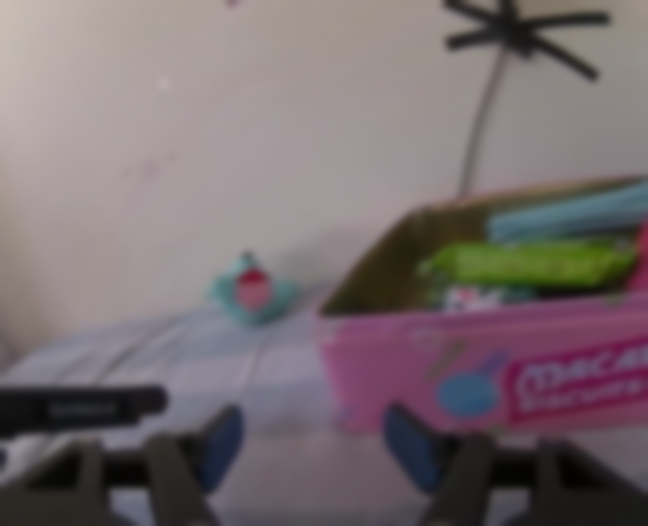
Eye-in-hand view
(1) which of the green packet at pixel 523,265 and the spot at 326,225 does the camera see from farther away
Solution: The spot at 326,225
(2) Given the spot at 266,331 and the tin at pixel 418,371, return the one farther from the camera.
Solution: The spot at 266,331
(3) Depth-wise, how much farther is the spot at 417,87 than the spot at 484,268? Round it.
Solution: 0.22 metres
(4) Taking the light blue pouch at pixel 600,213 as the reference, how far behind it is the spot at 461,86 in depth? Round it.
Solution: 0.18 metres
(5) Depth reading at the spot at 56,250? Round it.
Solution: 0.63 metres
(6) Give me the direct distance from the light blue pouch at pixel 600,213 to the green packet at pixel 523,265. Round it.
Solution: 0.11 metres
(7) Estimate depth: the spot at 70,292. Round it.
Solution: 0.66 metres
